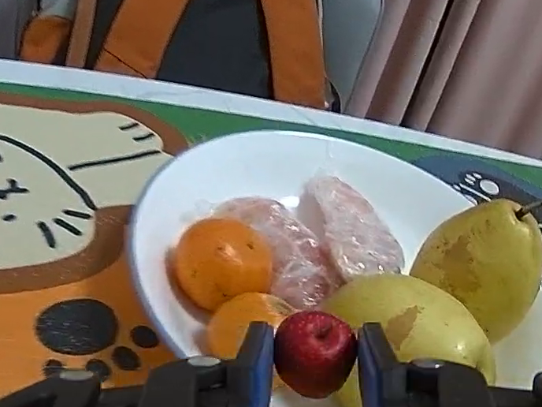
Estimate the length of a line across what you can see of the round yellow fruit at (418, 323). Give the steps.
True size ≈ 6.7 cm
Opposite edges: (352, 280), (495, 373)
Apparent size = √((495 - 352)² + (373 - 280)²) = 171 px
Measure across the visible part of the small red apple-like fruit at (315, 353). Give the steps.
True size ≈ 2.2 cm
Opposite edges: (315, 311), (315, 397)
Apparent size = 397 - 311 = 86 px
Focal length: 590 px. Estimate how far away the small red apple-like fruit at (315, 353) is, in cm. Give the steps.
Distance from the camera = focal length × true size / apparent size = 590 × 2.2 / 86 = 15.1 cm
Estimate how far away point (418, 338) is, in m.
0.20
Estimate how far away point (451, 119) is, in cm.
178.8
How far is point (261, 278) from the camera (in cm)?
24.5
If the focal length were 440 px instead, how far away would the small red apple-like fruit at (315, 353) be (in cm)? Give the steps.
Distance from the camera = focal length × true size / apparent size = 440 × 2.2 / 86 = 11.3 cm
